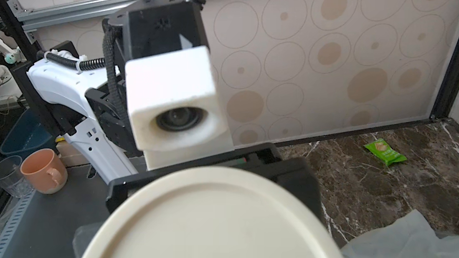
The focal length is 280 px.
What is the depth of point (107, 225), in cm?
7.6
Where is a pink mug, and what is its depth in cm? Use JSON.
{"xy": [44, 172], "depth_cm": 73.8}
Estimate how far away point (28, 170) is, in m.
0.759
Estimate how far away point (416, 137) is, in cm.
73.2
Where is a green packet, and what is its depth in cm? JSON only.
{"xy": [381, 150], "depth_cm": 70.8}
